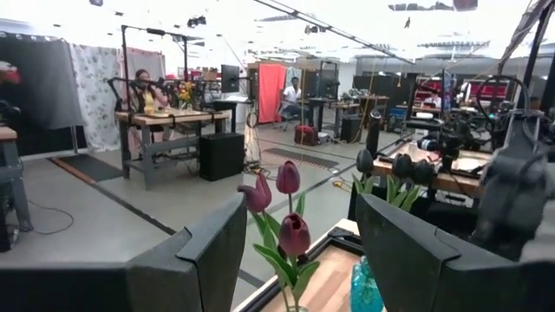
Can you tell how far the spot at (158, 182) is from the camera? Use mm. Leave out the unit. 3503
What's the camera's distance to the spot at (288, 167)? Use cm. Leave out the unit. 38.8
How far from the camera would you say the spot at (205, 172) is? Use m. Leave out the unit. 3.666
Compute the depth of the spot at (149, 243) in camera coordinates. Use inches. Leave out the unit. 89.5
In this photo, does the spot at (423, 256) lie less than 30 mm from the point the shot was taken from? No
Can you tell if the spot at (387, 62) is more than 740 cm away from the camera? No
